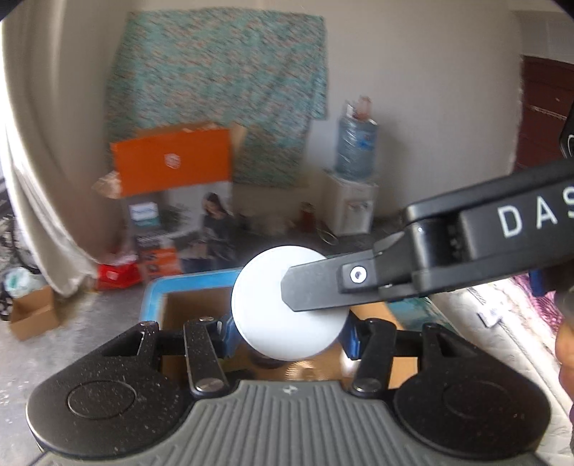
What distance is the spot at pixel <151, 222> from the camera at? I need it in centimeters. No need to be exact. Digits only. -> 96
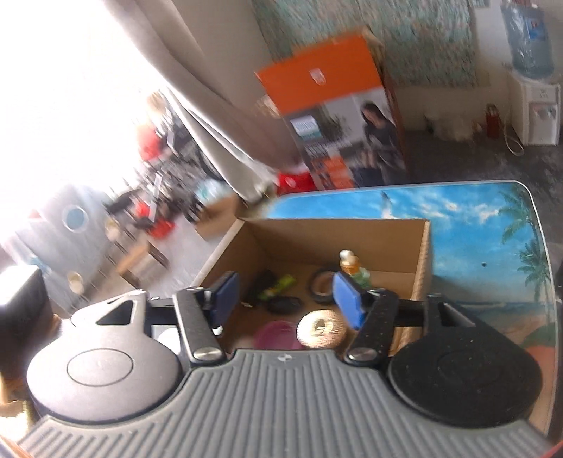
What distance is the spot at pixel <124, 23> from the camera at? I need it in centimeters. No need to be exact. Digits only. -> 87
